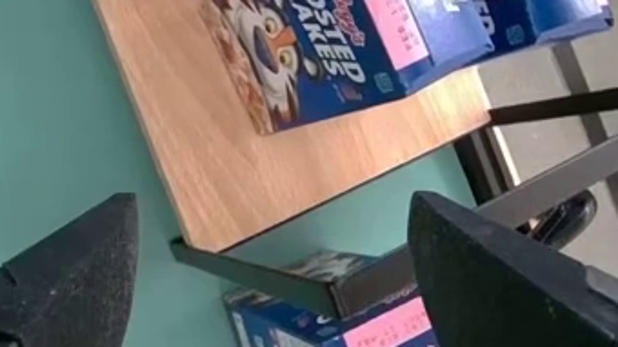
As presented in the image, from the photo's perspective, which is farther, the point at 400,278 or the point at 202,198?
the point at 202,198

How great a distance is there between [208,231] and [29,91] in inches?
4.72

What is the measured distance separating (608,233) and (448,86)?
1.567 meters

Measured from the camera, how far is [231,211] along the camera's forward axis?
29.8 centimetres

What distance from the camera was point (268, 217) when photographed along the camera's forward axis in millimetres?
305

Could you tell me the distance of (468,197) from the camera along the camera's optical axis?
411 millimetres

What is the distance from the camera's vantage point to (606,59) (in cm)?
177.2

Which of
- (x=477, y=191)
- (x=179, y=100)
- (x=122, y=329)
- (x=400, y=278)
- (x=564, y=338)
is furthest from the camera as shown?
(x=477, y=191)

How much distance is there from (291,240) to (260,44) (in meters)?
0.139

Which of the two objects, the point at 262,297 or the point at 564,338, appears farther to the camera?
the point at 262,297

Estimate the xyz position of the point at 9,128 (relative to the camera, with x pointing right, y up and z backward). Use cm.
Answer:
(-15.5, 2.3, -29.0)

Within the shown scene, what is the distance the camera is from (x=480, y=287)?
0.285 ft

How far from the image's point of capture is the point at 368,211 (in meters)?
0.379

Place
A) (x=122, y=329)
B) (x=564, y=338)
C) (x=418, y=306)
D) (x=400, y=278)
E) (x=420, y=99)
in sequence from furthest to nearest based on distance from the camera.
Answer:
(x=420, y=99) → (x=418, y=306) → (x=400, y=278) → (x=122, y=329) → (x=564, y=338)

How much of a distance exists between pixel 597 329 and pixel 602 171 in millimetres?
158

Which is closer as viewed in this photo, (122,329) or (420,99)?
(122,329)

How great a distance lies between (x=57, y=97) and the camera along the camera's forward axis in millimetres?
301

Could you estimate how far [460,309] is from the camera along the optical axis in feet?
0.305

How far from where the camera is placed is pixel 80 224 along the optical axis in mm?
88

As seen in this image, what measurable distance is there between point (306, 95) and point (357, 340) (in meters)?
0.099

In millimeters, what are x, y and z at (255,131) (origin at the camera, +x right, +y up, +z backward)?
(-28, 22, -303)

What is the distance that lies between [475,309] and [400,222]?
30.2 cm

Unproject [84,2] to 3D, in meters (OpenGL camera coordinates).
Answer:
(-0.124, 0.094, -0.308)
